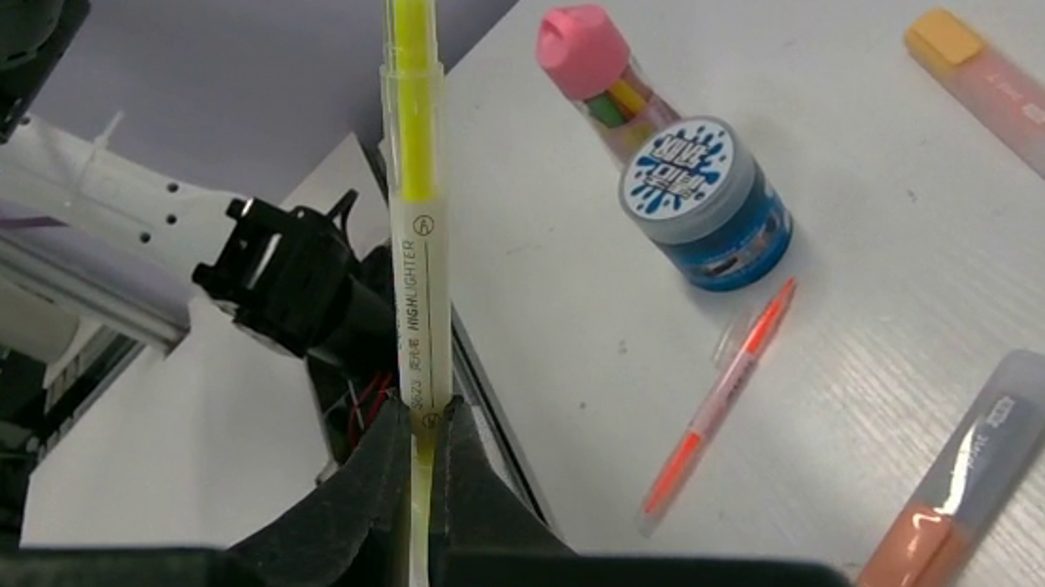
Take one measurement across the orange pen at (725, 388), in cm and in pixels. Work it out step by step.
True span ≈ 14.6 cm
Edge pixels: (639, 530), (793, 279)
Span in pixels = √((793 - 639)² + (530 - 279)²) = 294 px
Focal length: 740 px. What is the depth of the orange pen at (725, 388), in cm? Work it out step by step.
Depth = focal length × true span / span in pixels = 740 × 14.6 / 294 = 36.7 cm
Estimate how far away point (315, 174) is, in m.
0.759
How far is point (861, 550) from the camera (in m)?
0.296
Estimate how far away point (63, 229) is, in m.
0.722
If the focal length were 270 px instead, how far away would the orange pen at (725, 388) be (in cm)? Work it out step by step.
Depth = focal length × true span / span in pixels = 270 × 14.6 / 294 = 13.4 cm
